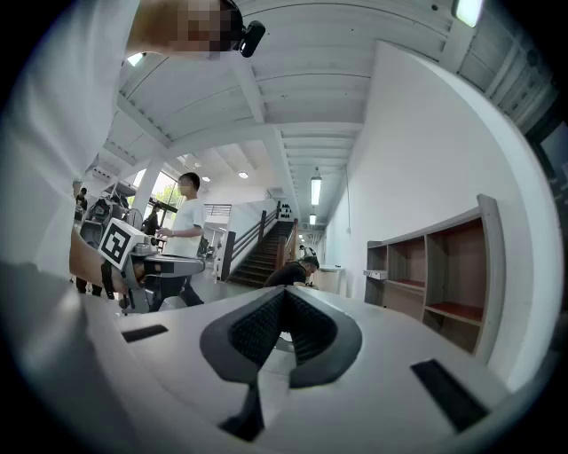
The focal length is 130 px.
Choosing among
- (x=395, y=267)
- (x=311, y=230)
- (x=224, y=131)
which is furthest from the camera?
(x=311, y=230)

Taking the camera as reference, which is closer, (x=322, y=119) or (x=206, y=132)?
(x=322, y=119)

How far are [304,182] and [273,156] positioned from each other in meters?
1.316

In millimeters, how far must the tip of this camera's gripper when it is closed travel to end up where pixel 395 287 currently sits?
1022

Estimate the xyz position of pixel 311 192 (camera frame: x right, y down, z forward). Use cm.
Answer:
(59.1, -69.8, 295.1)

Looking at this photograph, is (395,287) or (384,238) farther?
(384,238)

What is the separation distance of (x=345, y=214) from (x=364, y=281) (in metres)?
1.436

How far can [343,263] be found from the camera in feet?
7.613

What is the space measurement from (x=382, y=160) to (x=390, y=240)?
76.8cm

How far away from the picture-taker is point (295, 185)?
11.485 ft

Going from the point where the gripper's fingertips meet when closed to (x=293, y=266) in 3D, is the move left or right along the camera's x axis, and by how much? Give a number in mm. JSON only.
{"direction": "right", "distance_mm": 92}

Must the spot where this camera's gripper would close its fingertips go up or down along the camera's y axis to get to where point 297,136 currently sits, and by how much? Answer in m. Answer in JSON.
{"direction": "up", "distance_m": 1.445}

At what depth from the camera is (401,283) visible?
531 mm

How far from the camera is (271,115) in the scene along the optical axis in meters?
1.520

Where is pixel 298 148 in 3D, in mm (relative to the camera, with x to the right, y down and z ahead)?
(226, -1324, 2170)

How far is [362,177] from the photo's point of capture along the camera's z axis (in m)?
1.526

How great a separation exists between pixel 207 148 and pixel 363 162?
98.05 inches

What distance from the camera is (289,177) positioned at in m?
2.878

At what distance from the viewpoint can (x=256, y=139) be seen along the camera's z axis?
177.8 centimetres

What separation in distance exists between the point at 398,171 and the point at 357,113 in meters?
1.184

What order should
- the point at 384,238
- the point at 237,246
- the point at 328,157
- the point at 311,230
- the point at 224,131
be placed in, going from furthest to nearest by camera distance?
the point at 311,230 > the point at 237,246 > the point at 328,157 > the point at 224,131 > the point at 384,238

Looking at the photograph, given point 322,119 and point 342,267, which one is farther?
point 342,267

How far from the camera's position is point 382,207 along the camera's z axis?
1.027 metres

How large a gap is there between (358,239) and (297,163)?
1.869m

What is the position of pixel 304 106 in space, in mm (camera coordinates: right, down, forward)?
(242, -1487, 1374)

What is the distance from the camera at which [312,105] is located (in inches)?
52.57

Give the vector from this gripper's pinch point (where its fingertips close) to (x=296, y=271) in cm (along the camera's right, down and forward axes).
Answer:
(12.8, 47.3, 130.1)
